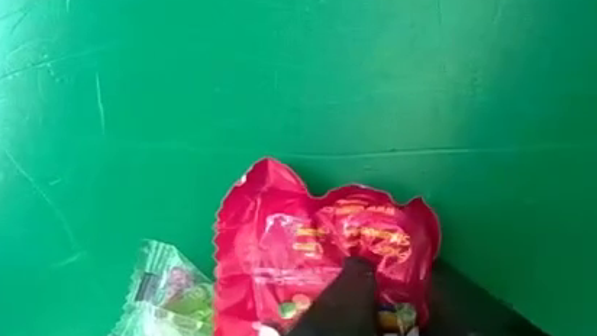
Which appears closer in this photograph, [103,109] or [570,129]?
[570,129]

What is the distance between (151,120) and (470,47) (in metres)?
0.083

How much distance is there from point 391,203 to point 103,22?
3.65 inches

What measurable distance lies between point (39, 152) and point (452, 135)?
0.393 feet

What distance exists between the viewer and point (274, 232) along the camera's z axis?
10.6cm

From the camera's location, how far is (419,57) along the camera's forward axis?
0.103 meters

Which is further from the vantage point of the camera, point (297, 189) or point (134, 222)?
point (134, 222)

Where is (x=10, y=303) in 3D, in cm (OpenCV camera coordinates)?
(-9.4, 4.4, 15.7)

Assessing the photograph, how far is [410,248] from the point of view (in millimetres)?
95

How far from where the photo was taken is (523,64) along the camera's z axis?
95mm

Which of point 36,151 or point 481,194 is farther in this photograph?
point 36,151

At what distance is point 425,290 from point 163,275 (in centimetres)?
7.4

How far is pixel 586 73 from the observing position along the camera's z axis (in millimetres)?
91

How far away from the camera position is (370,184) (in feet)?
0.356

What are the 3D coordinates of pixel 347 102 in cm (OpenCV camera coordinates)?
(1.1, -1.5, 11.0)

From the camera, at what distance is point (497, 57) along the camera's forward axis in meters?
0.097

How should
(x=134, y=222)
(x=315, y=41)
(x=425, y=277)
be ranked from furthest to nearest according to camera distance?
(x=134, y=222), (x=315, y=41), (x=425, y=277)

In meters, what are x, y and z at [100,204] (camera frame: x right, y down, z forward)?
(-0.057, 0.011, 0.139)

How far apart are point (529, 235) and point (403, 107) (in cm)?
3.9

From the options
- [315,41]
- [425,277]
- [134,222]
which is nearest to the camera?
[425,277]

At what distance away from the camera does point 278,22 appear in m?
0.114

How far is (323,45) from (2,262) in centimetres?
12.6

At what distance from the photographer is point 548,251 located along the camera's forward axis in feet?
0.313
